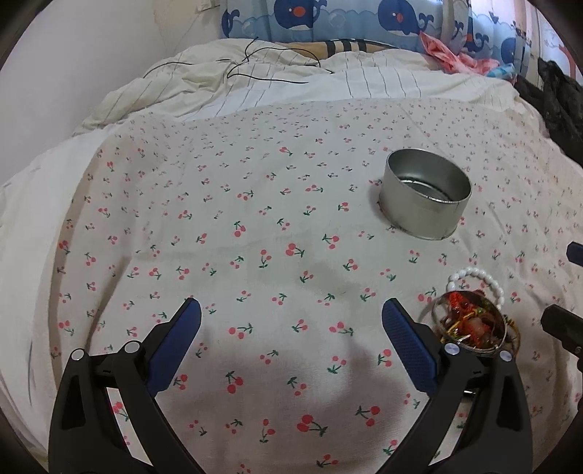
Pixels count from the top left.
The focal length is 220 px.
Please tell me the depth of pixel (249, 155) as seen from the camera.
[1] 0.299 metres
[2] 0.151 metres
1
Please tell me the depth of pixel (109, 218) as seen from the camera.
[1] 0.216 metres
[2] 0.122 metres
1
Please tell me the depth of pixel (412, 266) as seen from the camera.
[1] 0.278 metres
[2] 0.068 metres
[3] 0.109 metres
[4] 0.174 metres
4
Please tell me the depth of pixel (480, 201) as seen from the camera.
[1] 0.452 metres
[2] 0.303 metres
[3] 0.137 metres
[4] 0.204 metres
4
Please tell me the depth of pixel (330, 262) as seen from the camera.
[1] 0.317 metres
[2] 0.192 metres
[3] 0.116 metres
2
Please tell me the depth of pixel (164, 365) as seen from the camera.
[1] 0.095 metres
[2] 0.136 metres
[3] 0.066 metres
3
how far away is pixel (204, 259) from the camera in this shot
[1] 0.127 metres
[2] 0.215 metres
2
